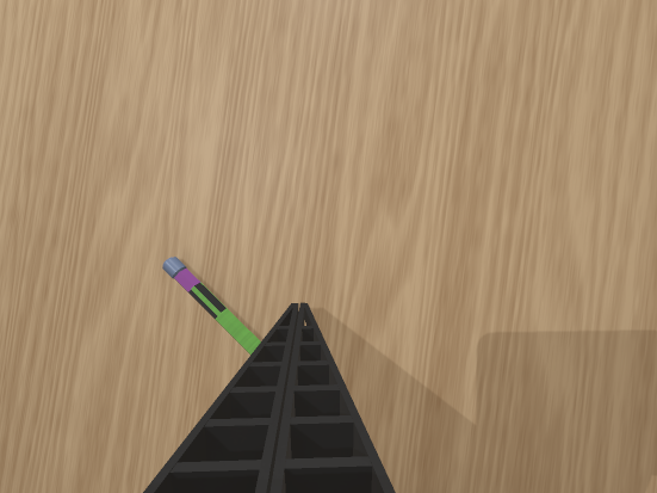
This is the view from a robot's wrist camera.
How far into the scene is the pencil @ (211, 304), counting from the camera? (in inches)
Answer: 6 inches
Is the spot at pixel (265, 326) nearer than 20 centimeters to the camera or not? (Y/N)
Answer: Y
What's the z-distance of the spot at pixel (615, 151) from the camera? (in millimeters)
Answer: 128 millimeters
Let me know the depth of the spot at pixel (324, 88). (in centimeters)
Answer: 14 centimeters
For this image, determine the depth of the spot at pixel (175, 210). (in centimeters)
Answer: 15 centimeters
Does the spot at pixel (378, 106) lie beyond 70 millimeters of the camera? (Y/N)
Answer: Y
